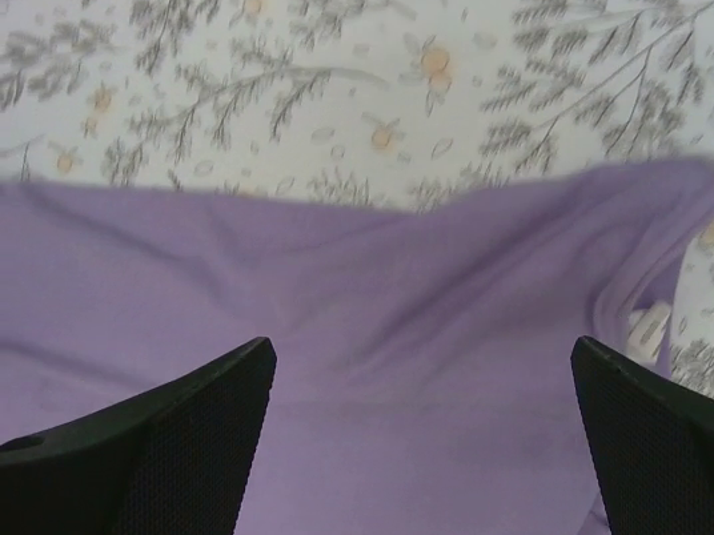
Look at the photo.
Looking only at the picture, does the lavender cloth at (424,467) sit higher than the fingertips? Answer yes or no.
No.
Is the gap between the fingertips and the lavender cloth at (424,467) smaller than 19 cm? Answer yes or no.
Yes.
